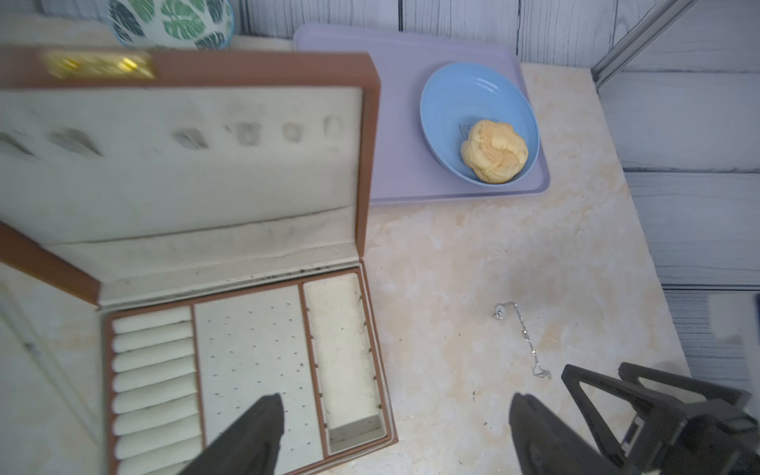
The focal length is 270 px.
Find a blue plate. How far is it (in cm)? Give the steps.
Pixel: (468, 94)
Endpoints: (423, 88), (534, 162)
Size in the image = sqrt((534 - 423)^2 + (162 - 88)^2) = 133 px
True size: about 19.9 cm
Depth = focal length * true size / size in the image = 270 * 19.9 / 133 = 40.4 cm
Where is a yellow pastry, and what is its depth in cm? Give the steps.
Pixel: (494, 151)
Endpoints: (472, 127), (515, 174)
Size in the image = sqrt((515 - 472)^2 + (174 - 127)^2) = 64 px
True size: about 8.9 cm
Depth = focal length * true size / size in the image = 270 * 8.9 / 64 = 37.5 cm
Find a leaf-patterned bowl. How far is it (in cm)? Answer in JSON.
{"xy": [164, 23], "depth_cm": 32.5}
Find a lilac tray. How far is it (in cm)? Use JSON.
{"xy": [410, 177], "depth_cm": 37.7}
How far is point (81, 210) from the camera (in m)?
0.170
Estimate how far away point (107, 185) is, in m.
0.162
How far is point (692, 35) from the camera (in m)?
0.424
